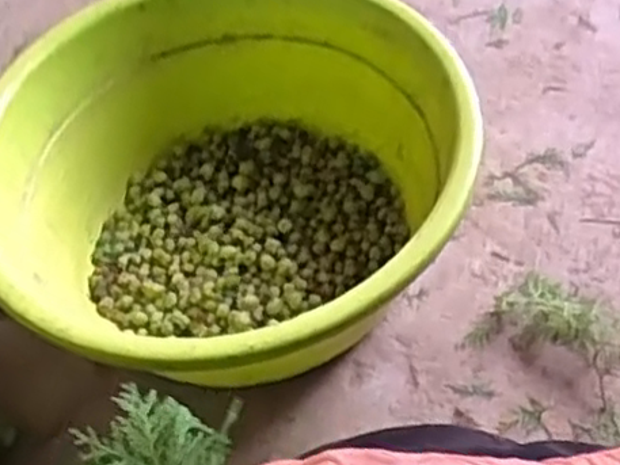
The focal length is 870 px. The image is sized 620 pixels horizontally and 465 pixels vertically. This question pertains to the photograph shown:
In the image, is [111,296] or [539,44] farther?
[539,44]

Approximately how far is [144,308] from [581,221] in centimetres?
45.7

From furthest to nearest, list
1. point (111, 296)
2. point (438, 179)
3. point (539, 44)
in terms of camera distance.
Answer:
1. point (539, 44)
2. point (111, 296)
3. point (438, 179)

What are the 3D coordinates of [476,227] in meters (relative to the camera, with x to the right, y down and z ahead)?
(0.174, -0.006, 0.897)

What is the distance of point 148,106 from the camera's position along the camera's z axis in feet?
3.140

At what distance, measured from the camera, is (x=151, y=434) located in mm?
527

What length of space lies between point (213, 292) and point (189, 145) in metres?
0.196

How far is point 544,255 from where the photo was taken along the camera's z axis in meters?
0.871

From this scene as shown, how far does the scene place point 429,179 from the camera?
81.5cm

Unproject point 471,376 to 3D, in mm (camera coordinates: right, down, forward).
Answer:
(152, 135, 809)

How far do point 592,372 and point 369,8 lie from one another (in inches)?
15.97

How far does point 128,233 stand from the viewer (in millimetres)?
930

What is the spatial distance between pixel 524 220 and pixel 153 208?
0.392m

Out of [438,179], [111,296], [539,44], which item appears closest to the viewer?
[438,179]

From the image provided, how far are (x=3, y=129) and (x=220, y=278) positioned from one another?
0.797ft

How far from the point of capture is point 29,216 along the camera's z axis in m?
0.838

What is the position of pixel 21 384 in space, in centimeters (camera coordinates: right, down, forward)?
(-27.5, 14.5, 85.3)

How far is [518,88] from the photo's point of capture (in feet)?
3.360

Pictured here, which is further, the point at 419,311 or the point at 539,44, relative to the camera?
the point at 539,44

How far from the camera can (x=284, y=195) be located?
0.923 meters

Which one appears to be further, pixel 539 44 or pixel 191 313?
pixel 539 44

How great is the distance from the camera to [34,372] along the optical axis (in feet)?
2.810

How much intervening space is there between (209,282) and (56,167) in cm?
19.0
